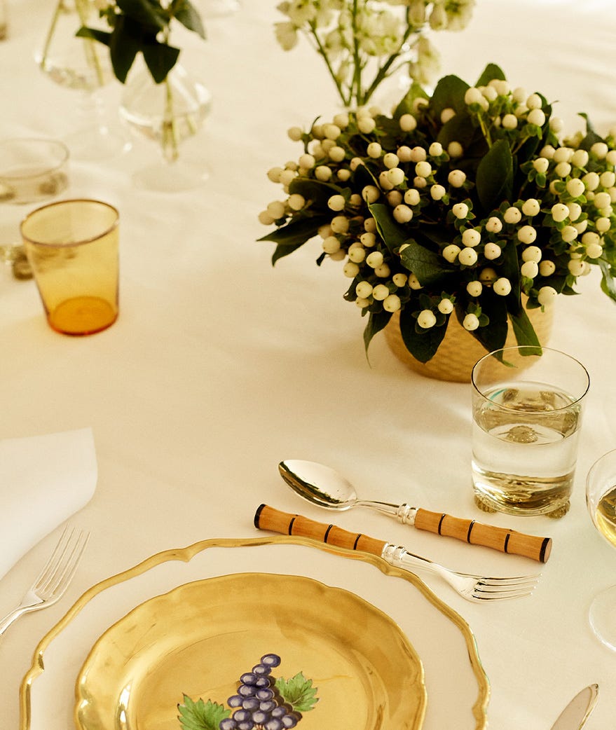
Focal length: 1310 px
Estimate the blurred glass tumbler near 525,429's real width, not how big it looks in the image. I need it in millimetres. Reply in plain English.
62 mm wide.
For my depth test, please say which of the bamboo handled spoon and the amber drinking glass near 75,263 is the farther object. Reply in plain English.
Looks like the amber drinking glass.
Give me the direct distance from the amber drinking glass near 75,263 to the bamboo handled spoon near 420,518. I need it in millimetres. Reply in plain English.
Looks like 325 mm.
